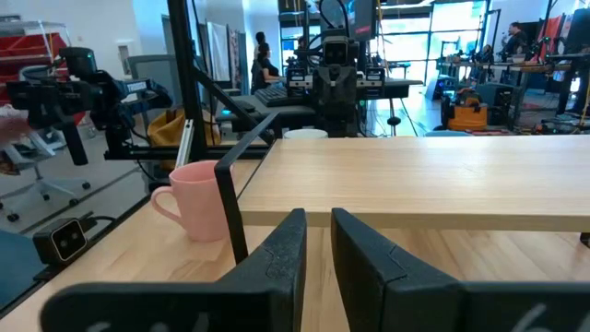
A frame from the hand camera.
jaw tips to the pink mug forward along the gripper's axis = 266 mm
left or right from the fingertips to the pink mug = Left
